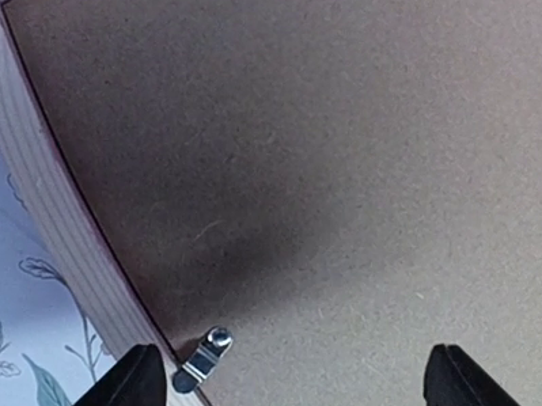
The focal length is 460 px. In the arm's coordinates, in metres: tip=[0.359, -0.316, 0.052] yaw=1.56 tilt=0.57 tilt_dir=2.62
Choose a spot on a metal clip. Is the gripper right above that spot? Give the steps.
Metal clip: pixel (200, 365)
Spot straight below the gripper: (258, 315)
Error right in the image ≈ -0.019 m
Error up in the image ≈ -0.014 m
Image right, in the arm's axes = (cos(yaw), sin(yaw)) = (cos(1.56), sin(1.56)) = (0.011, 1.000)
Image up, in the arm's axes = (-sin(yaw), cos(yaw)) = (-1.000, 0.011)
Move = error right × image right + error up × image up = -0.019 × (0.011, 1.000) + (-0.014) × (-1.000, 0.011) = (0.014, -0.019) m
Target = tip + move = (0.359, -0.316) + (0.014, -0.019) = (0.373, -0.335) m
Distance to move = √(0.014² + (-0.019)²) = 0.024 m
Lined up (within 0.02 m)? 0.024 ≥ 0.02, so no
